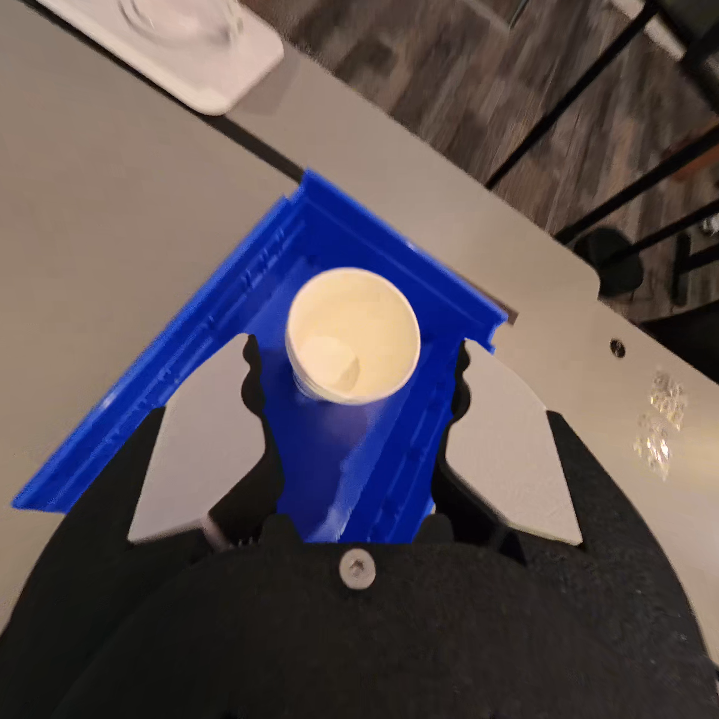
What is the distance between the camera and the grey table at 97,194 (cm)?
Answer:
about 28.8 centimetres
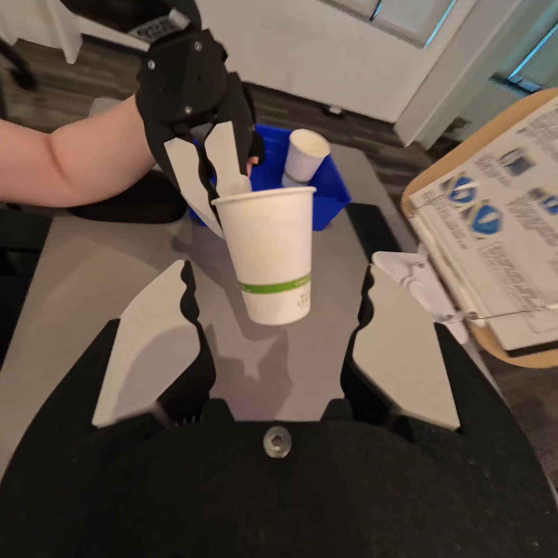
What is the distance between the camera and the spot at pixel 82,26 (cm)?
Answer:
about 188.9 centimetres
